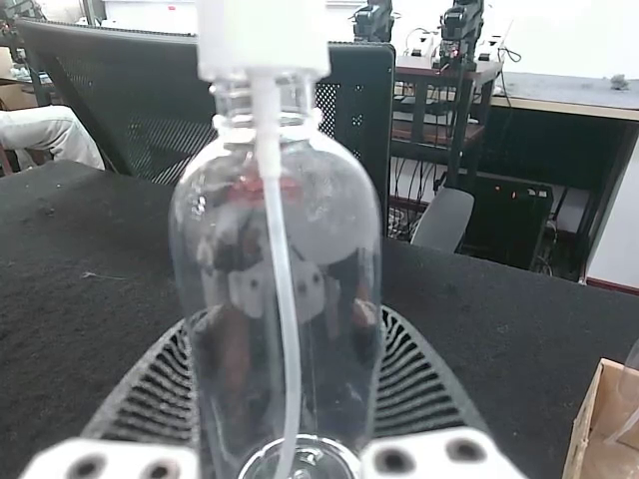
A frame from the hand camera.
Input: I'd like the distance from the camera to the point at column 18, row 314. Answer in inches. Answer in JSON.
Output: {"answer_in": 15.6}
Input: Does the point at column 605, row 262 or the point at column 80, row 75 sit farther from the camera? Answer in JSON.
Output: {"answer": "point at column 605, row 262"}
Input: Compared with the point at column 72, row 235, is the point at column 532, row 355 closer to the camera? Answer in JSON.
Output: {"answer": true}
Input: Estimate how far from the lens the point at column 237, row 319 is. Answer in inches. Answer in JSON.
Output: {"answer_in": 4.9}
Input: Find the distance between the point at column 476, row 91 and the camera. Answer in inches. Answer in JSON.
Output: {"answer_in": 44.6}
